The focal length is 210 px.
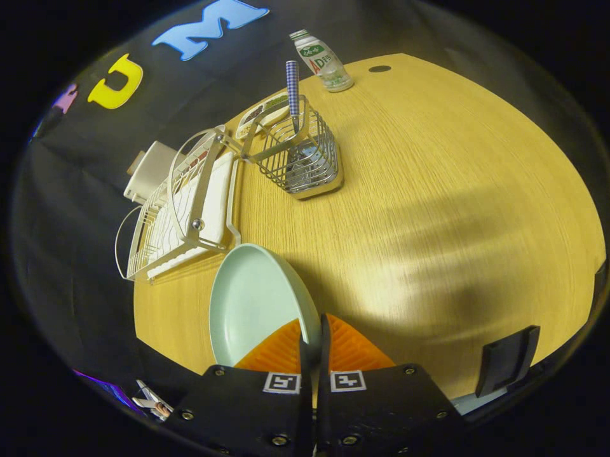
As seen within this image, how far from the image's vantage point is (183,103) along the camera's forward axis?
0.518 meters

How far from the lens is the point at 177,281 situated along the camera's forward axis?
36.1cm

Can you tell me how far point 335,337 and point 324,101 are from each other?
0.443 metres

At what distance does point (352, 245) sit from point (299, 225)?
0.240 ft

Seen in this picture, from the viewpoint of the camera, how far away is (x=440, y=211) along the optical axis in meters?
0.159

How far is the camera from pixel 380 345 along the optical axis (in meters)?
0.137

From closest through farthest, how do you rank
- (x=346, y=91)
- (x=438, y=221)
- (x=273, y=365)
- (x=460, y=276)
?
(x=273, y=365) < (x=460, y=276) < (x=438, y=221) < (x=346, y=91)

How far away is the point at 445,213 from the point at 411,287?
81 mm

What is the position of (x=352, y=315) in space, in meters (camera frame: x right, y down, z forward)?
(0.041, 0.086, 0.163)

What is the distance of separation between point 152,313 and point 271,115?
25.49 inches

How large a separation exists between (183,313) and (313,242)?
29.8cm

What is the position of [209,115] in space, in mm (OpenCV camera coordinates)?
(-363, -488, 607)

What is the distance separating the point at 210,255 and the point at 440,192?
0.334 m

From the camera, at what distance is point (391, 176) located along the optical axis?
202 millimetres

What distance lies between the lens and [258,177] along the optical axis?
332 mm

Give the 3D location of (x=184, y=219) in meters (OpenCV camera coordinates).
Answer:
(-0.264, -0.024, 0.402)

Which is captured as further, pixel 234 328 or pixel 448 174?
pixel 234 328

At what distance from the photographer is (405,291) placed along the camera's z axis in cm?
14.9

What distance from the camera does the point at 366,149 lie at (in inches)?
9.33

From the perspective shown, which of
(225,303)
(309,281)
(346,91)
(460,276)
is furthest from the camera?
(346,91)

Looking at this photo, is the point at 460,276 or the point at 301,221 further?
the point at 301,221

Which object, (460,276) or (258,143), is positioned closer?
(460,276)

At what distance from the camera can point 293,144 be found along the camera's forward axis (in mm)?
161
